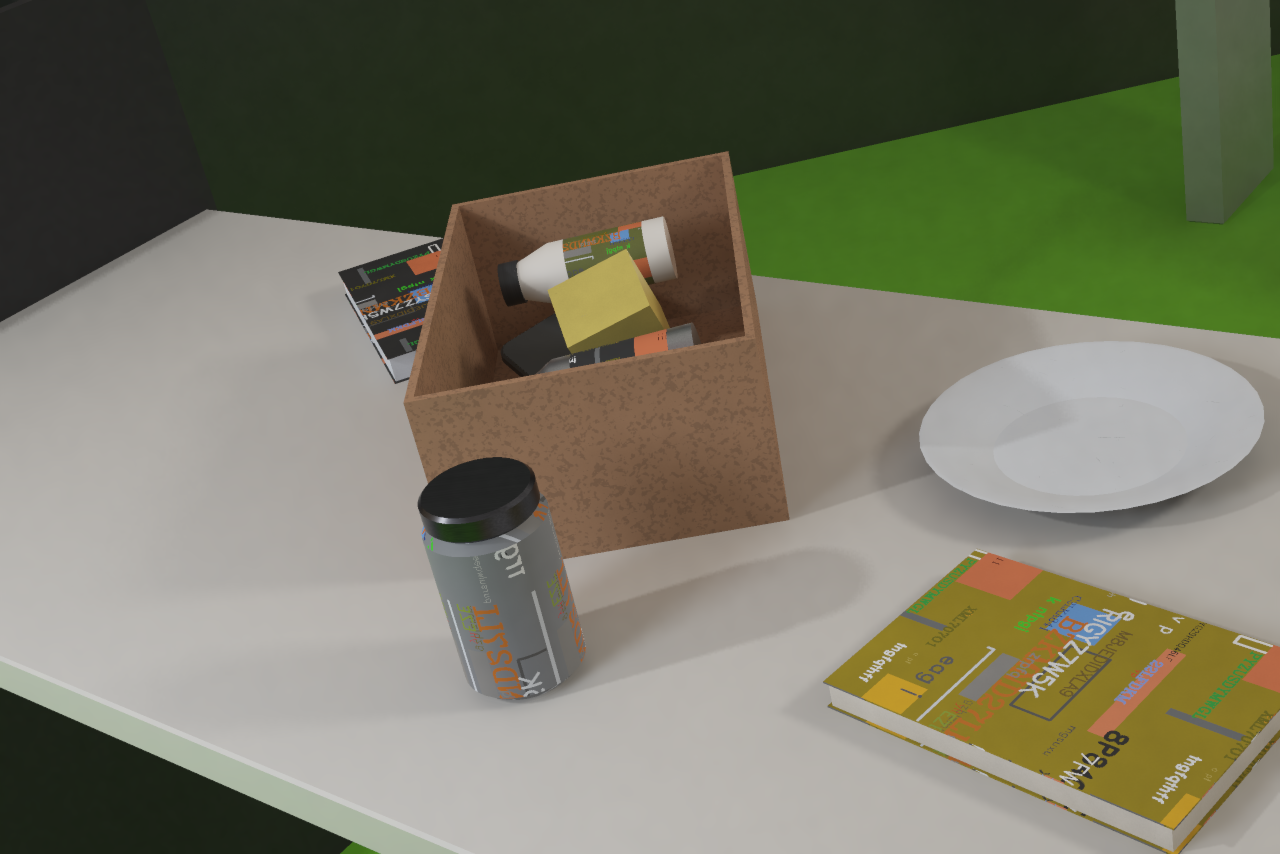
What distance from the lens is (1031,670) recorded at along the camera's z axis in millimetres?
813

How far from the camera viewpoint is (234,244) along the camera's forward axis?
1.599 metres

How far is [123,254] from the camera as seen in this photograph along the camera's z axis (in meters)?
1.636

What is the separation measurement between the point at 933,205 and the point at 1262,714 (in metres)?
2.587

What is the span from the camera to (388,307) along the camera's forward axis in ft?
4.392

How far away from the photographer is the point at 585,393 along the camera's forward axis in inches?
37.72

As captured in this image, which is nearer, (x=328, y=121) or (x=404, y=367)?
(x=404, y=367)

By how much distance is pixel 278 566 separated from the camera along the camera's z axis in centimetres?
107.1

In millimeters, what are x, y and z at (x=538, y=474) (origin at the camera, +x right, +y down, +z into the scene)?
(-58, 27, 983)

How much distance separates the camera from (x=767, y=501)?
0.993 m

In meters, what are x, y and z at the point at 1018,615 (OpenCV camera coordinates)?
(0.188, 0.094, 0.851)

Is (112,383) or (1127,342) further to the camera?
(112,383)

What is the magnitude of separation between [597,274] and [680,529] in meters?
0.178

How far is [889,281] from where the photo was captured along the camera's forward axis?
3.018 metres

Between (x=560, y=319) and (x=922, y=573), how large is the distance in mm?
283

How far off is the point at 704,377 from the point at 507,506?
16.1 centimetres

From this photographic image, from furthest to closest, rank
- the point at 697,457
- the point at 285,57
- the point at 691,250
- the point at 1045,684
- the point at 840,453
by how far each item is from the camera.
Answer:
the point at 285,57, the point at 691,250, the point at 840,453, the point at 697,457, the point at 1045,684
